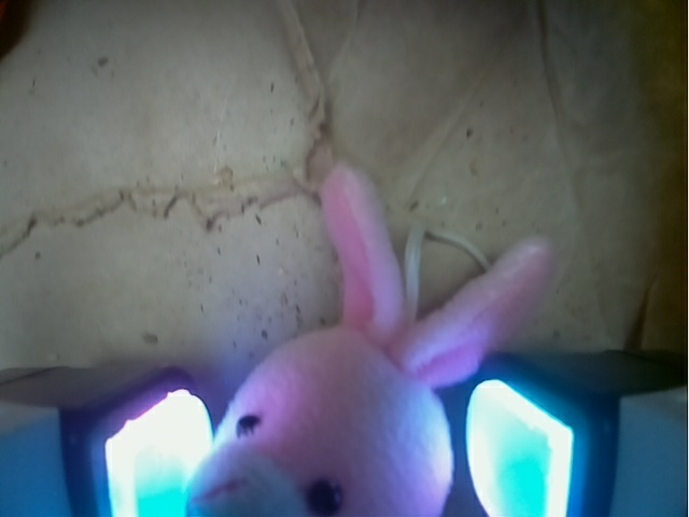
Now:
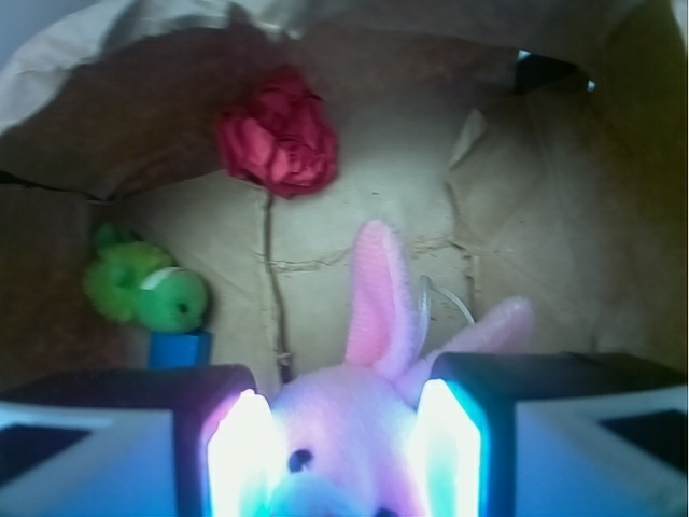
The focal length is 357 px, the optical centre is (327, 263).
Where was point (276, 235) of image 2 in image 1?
out of view
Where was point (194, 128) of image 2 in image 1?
out of view
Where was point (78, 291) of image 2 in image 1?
out of view
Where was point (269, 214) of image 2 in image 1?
out of view
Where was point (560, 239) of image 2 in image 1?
[552, 174]
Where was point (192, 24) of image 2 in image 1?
out of view
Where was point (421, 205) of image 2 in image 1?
[228, 92]
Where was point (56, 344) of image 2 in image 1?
out of view
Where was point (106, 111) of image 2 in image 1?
out of view
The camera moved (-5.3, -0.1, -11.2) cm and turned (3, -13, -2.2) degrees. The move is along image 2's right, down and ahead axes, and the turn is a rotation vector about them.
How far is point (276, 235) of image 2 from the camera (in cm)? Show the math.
Same point in image 1: out of view, so can't triangulate
Depth by eye ≈ 20.2 cm
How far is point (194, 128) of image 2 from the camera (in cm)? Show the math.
Same point in image 1: out of view, so can't triangulate
Depth by eye ≈ 17.8 cm
